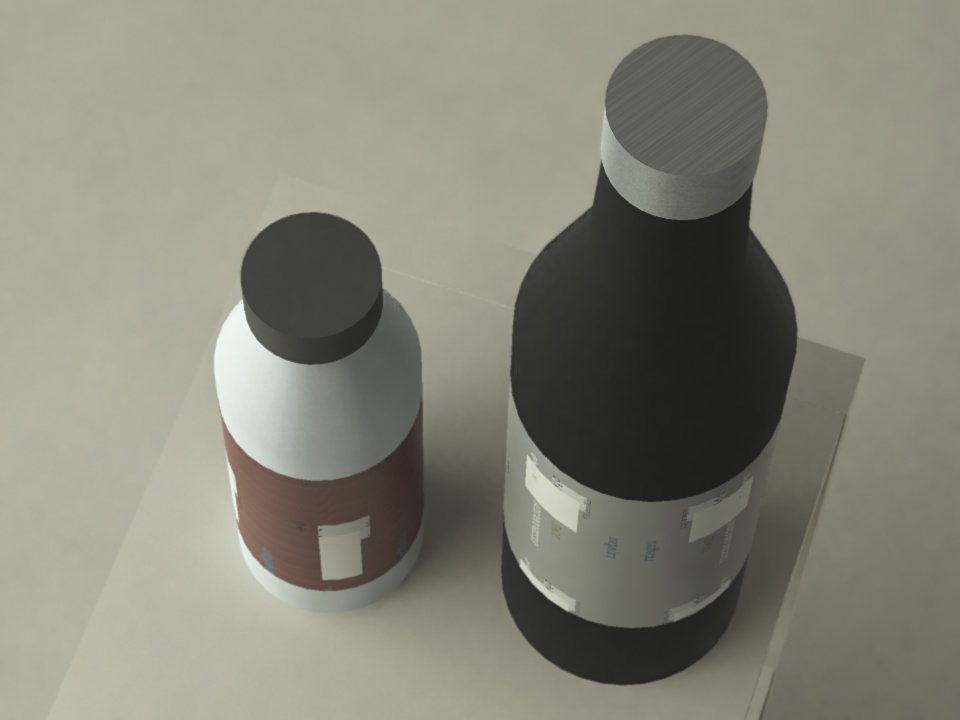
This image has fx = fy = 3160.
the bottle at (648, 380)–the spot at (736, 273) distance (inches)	1.2
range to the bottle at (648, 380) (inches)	25.1
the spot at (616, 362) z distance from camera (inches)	25.0
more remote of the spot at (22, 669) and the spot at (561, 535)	spot at (22, 669)
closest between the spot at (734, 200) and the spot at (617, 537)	spot at (734, 200)
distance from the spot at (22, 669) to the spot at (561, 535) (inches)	20.8
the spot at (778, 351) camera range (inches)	25.7
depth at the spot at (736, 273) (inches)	24.6
